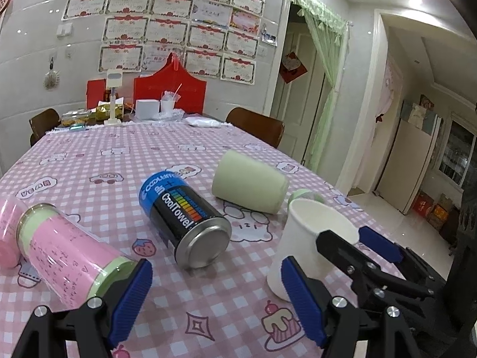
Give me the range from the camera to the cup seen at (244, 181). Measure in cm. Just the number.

28.8

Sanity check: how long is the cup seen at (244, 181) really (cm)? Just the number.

10.6

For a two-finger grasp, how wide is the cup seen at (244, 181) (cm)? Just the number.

7.1

